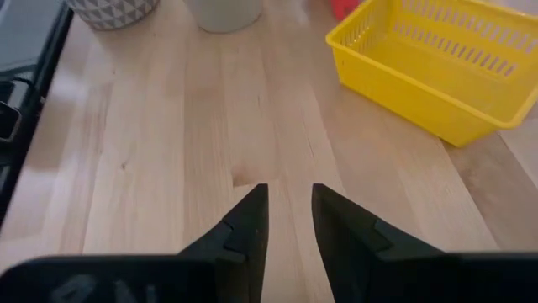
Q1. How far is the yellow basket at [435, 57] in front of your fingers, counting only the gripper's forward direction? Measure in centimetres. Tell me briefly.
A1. Around 19.9 centimeters forward.

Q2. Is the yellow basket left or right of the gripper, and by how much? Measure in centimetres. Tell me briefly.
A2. Estimate: 15.9 centimeters right.

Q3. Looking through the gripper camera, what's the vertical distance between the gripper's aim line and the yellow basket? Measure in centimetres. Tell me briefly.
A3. I'd say 4.7 centimeters up.

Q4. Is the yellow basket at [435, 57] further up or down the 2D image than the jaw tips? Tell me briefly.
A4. The yellow basket at [435, 57] is further up in the 2D image.

